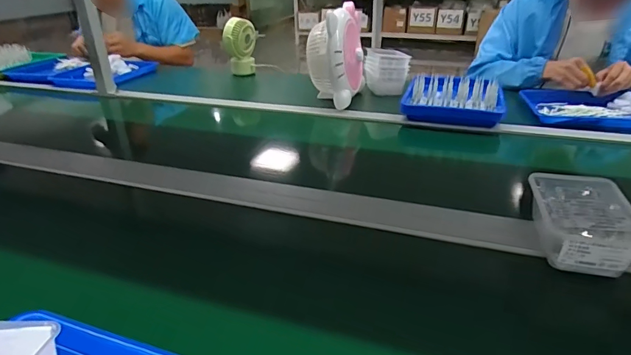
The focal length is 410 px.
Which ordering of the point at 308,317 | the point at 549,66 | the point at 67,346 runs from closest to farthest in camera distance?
1. the point at 67,346
2. the point at 308,317
3. the point at 549,66

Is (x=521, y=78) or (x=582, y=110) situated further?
(x=521, y=78)

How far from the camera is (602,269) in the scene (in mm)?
521

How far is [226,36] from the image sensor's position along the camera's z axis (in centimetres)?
143.8

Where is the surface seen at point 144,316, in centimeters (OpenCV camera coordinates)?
(-74.1, 60.1, 178.1)

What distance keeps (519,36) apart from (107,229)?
1.702 m

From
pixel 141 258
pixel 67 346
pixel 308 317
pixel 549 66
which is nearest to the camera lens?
pixel 67 346

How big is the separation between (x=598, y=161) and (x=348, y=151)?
91.2cm

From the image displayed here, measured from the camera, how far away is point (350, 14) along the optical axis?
1.138 m

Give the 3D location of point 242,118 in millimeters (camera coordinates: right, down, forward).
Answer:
(-299, -244, 1685)

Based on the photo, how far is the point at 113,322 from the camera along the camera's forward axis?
1736 mm

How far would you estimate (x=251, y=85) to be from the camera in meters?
1.611

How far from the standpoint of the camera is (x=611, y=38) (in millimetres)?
1266

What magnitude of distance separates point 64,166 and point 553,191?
1.499 m

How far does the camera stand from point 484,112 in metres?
0.999

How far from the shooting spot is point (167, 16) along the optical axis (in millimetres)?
1800

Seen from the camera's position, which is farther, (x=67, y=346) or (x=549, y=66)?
(x=549, y=66)

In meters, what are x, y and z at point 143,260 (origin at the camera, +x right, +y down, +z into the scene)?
(-0.712, 0.341, 1.698)

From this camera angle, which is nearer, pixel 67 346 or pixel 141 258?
pixel 67 346

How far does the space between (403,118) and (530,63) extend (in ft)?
1.701

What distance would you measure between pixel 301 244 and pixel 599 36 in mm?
1173

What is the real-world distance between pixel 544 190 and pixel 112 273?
1.692 metres

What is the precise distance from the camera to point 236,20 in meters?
1.458
